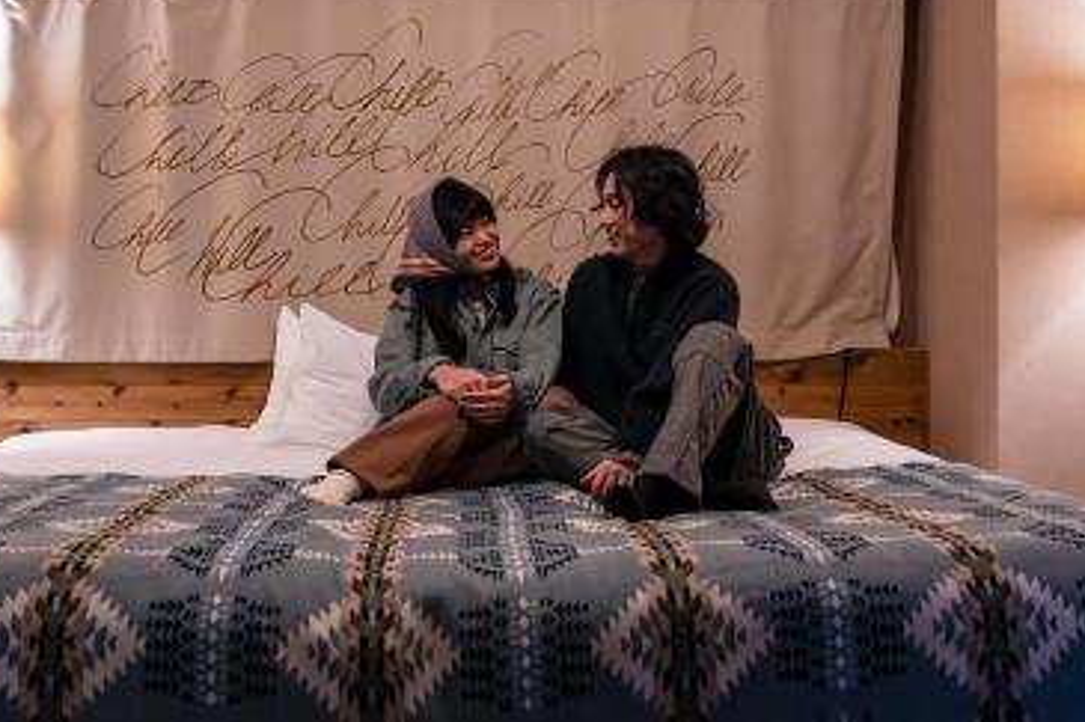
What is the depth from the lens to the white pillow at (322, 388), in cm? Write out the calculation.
Edge pixels: (309, 303), (309, 446)
True size parallel to the image plane ≈ 33.3 cm
Apparent size = 446 - 303 = 143 px
Focal length ≈ 1240 px
Distance = focal length * true size / apparent size = 1240 * 33.3 / 143 = 288.8 cm
